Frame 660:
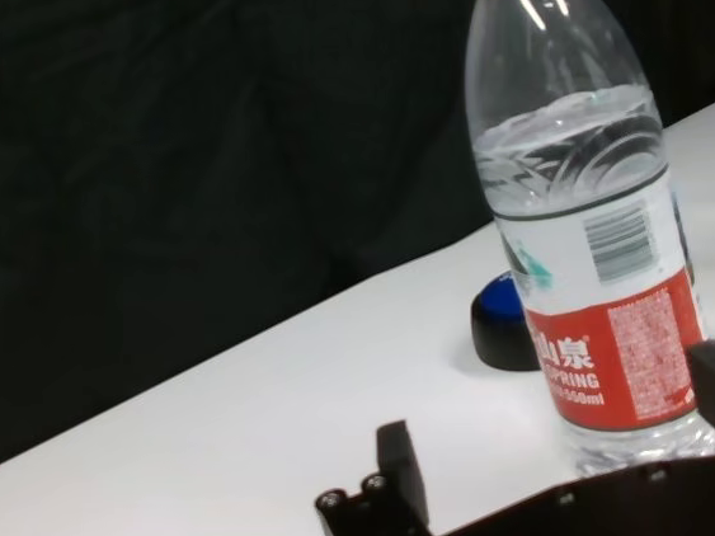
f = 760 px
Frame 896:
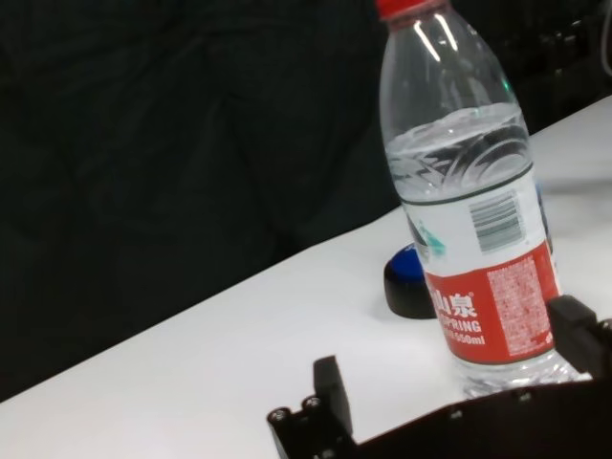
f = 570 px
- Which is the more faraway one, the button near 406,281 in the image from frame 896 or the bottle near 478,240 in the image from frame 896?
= button
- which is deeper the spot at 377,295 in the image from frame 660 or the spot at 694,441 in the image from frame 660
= spot at 377,295 in the image from frame 660
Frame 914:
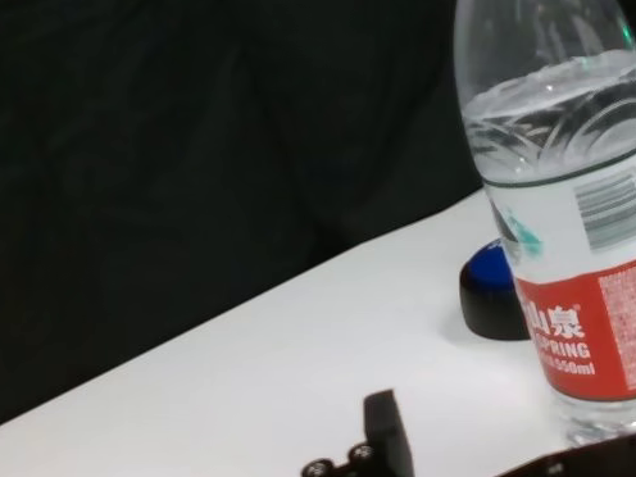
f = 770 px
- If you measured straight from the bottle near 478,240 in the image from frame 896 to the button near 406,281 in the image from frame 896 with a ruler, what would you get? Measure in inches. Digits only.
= 6.4
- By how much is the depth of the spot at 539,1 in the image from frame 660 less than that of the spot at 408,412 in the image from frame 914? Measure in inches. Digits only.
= 5.7
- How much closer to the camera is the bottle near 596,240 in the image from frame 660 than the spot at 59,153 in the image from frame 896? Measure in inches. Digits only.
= 10.1
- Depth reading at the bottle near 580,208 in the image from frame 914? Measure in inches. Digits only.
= 10.0
